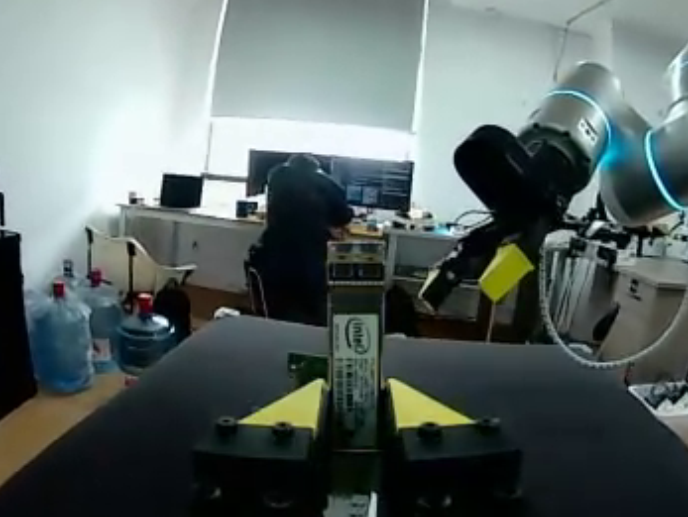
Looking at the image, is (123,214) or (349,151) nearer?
(123,214)

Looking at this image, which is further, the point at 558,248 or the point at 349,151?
the point at 349,151

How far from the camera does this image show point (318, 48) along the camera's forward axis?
285.4 cm

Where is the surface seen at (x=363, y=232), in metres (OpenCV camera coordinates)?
(0.117, -0.152, 2.465)

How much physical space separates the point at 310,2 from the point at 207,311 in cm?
246.7

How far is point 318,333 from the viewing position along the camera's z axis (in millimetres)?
711

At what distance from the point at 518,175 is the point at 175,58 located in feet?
10.776

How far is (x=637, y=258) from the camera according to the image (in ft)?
6.662

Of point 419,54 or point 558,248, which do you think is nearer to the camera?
point 558,248

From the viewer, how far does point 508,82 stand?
2.735 metres

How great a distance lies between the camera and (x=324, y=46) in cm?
284.6

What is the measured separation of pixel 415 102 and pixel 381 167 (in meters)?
0.579

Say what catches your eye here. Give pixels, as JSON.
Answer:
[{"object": "optical module", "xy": [353, 339]}]

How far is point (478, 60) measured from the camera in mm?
2734

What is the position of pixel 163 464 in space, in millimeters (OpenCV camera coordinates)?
(-166, 193, 327)

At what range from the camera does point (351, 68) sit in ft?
9.360

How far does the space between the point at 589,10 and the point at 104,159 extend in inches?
140.61

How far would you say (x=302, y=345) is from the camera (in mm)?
651
